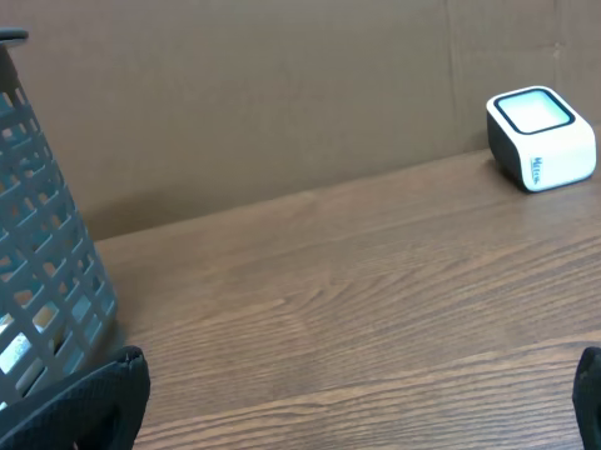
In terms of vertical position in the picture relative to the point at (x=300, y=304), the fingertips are further down.
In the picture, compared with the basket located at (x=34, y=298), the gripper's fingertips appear lower.
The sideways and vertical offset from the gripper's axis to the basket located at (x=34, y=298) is 23 cm to the left and 10 cm down.
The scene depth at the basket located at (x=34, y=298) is 29 cm.
